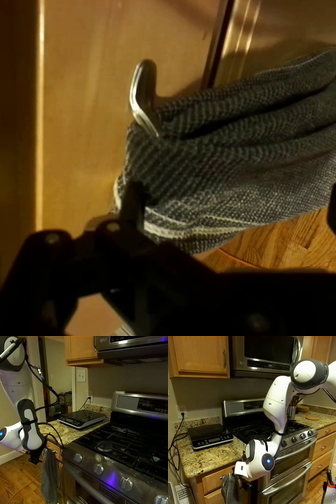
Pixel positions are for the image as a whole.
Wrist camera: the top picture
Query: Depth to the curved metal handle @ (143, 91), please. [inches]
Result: about 7.0 in
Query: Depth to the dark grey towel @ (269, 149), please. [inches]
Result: about 7.9 in
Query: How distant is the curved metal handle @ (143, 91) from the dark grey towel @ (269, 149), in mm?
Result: about 82 mm
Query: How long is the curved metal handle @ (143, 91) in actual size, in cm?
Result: about 3.5 cm
